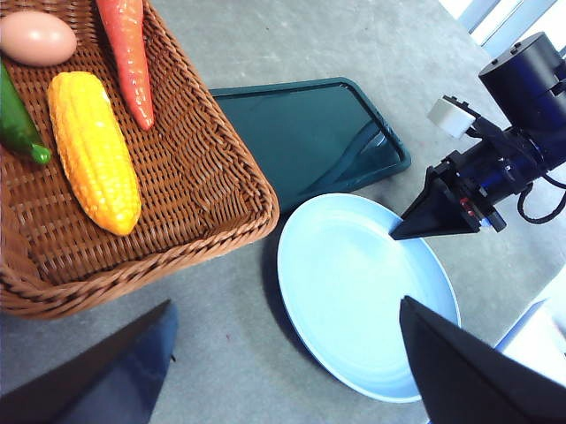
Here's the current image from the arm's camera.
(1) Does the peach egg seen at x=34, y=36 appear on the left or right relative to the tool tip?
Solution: Going by the photo, left.
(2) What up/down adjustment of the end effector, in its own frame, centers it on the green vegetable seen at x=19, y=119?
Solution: The gripper's vertical error to the green vegetable seen at x=19, y=119, expressed in its own frame, is 0.032 m up.
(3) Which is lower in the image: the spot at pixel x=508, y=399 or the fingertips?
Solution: In the image, the spot at pixel x=508, y=399 appears lower than the fingertips.
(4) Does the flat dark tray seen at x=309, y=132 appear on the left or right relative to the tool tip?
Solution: Going by the photo, right.
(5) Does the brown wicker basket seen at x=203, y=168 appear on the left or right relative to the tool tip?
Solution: Going by the photo, left.
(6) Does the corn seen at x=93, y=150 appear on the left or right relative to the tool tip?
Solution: Going by the photo, left.
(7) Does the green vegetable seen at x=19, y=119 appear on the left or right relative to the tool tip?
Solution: Going by the photo, left.
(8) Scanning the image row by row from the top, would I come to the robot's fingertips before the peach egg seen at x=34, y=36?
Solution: No.
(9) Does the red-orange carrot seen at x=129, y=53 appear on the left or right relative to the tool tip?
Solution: Going by the photo, left.
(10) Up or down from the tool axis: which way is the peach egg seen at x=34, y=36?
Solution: To aim directly at the peach egg seen at x=34, y=36, the end effector must shift, in its own frame, up.
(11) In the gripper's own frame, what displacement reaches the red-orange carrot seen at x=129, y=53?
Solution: You'd move 0.141 m left, 0.078 m up and 0.274 m forward.
